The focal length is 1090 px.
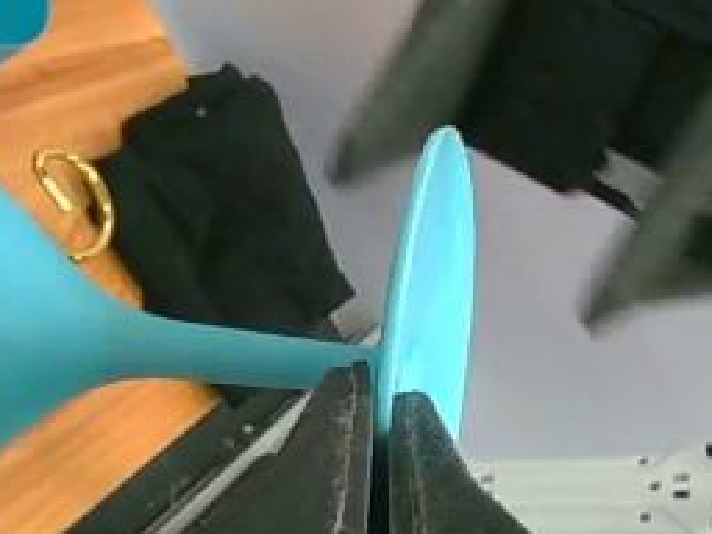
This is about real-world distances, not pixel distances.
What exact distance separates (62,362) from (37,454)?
19.50 inches

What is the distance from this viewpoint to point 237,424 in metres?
0.774

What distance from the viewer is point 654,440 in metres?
0.868

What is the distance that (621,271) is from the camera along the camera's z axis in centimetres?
21.1

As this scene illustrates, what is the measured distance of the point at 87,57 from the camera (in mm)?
790

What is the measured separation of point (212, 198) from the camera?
31.25 inches

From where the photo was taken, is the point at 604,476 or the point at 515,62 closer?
the point at 515,62

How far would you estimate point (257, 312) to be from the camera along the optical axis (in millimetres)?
776

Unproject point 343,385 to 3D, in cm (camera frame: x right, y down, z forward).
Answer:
(-0.1, 1.5, 13.8)

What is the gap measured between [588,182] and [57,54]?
0.569m

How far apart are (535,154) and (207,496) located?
1.620 ft

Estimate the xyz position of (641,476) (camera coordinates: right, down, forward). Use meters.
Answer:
(0.150, 0.110, 0.567)

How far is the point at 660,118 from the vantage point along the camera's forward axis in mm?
278

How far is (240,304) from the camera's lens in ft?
2.524

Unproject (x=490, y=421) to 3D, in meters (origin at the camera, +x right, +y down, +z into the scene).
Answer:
(0.116, 0.133, 0.934)

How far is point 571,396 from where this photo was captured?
888mm

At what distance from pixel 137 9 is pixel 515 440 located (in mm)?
472

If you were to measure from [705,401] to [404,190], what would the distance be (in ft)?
0.949

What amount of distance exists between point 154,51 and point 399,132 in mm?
648
